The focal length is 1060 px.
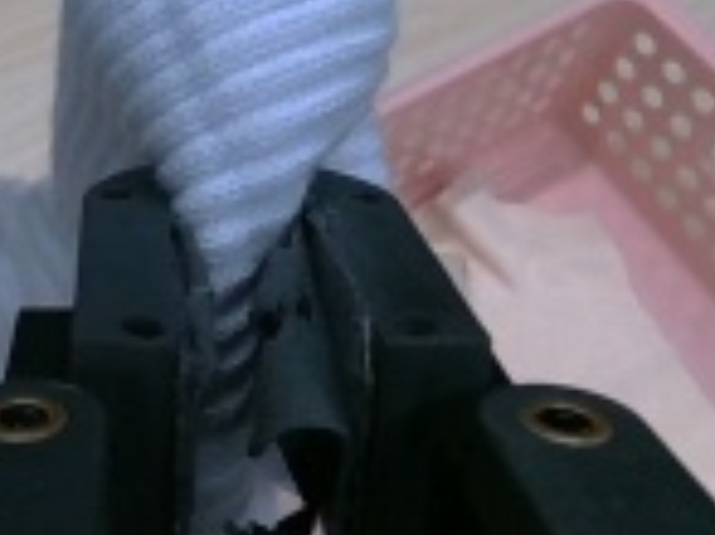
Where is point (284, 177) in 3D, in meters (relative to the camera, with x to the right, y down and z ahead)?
(-0.008, -0.009, 0.106)

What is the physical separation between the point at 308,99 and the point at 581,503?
0.050 metres

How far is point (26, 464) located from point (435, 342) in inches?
1.24

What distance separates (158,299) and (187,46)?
3.0cm

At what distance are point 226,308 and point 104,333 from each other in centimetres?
2.8

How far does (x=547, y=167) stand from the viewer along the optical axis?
0.469m

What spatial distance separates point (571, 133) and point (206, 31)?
0.390 meters

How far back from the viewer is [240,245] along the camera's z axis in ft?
0.347

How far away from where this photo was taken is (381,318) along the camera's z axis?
8.4 cm

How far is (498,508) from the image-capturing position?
7.2cm

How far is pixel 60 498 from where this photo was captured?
0.204ft

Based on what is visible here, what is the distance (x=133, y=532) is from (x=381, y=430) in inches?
0.80

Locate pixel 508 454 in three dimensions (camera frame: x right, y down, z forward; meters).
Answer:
(0.009, 0.012, 0.072)

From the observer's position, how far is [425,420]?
82mm

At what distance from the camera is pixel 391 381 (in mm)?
81

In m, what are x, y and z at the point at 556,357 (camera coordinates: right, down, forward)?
(0.073, 0.034, 0.430)

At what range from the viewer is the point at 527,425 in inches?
2.97

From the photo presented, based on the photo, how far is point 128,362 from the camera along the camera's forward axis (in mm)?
77
